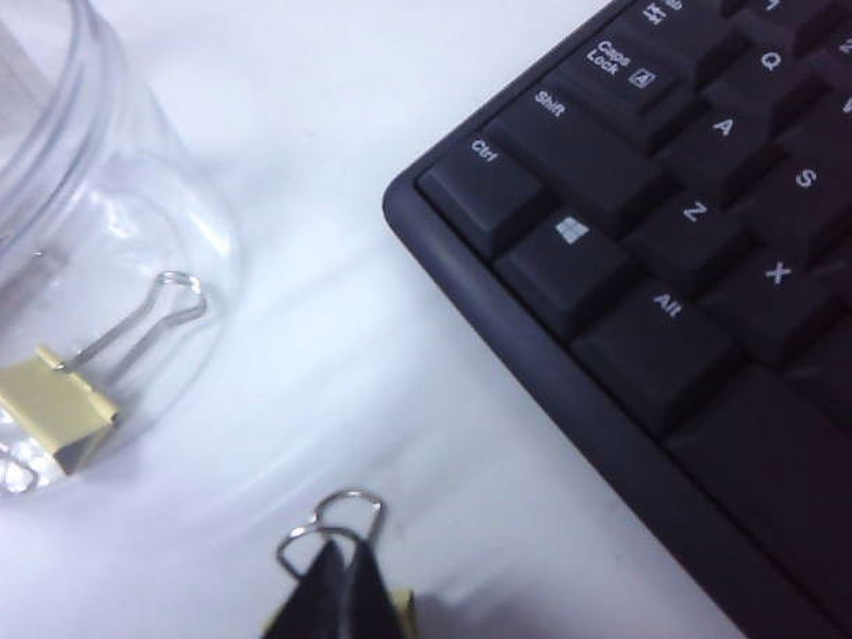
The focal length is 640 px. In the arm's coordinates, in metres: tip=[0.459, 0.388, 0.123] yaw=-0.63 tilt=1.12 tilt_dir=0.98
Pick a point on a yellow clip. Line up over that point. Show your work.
Yellow clip: pixel (55, 405)
Spot straight below the gripper: (379, 586)
Offset right in the image ≈ -0.073 m
Offset up in the image ≈ 0.035 m
Image right, in the arm's axes = (cos(yaw), sin(yaw)) = (cos(-0.63), sin(-0.63)) = (0.808, -0.589)
Image up, in the arm's axes = (-sin(yaw), cos(yaw)) = (0.589, 0.808)
Move = offset right * image right + offset up * image up = -0.073 * (0.808, -0.589) + 0.035 * (0.589, 0.808) = (-0.038, 0.071) m
Target = tip + move = (0.459, 0.388) + (-0.038, 0.071) = (0.421, 0.459) m
Length of the move = sqrt((-0.038)^2 + 0.071^2) = 0.081 m
Already lined up (within 0.02 m)? 0.081 >= 0.02, so no
